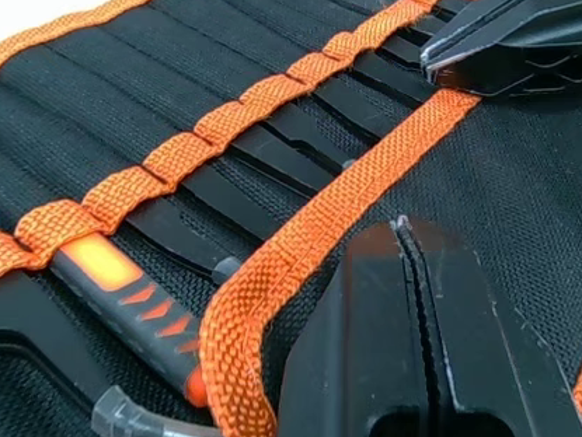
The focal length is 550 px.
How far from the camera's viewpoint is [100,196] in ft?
0.377

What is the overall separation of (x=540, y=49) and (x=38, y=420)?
0.411 feet

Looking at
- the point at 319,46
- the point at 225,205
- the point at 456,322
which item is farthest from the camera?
the point at 319,46

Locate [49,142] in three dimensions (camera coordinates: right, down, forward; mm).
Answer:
(-53, -17, 128)

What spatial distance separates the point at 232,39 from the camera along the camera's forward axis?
158 mm

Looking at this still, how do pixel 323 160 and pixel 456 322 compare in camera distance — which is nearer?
pixel 456 322

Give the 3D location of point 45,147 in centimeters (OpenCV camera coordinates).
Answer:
(-5.3, -1.6, 12.6)

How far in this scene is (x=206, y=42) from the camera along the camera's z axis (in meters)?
0.156

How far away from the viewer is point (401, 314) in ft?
0.218

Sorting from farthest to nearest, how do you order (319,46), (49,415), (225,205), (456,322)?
1. (319,46)
2. (225,205)
3. (49,415)
4. (456,322)

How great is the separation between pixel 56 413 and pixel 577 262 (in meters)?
0.097

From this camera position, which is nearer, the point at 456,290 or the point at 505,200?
the point at 456,290

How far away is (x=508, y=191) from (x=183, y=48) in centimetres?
9.5

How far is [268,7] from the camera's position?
0.558ft

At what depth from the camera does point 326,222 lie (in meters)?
0.110

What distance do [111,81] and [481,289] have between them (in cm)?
11.2

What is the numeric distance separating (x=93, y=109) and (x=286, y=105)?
4.6 cm

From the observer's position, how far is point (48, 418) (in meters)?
0.087

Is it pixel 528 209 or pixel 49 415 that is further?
pixel 528 209

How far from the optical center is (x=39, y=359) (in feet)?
0.301

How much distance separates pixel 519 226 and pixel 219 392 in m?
0.072

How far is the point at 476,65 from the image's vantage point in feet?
0.427

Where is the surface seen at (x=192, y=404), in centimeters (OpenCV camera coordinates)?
(-1.4, 2.7, 8.6)
